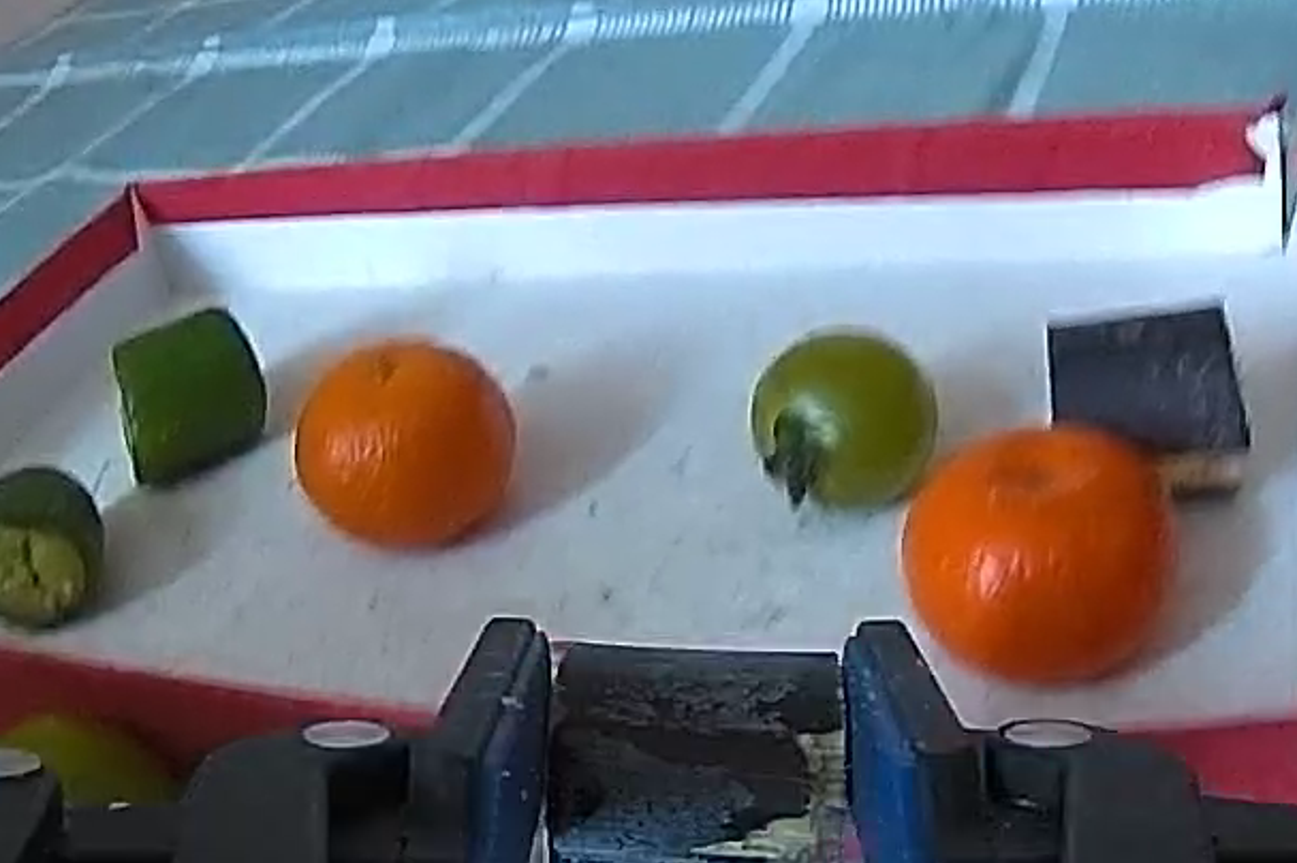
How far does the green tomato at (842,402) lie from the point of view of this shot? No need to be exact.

About 28 centimeters from the camera.

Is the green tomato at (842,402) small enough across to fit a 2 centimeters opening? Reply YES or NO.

NO

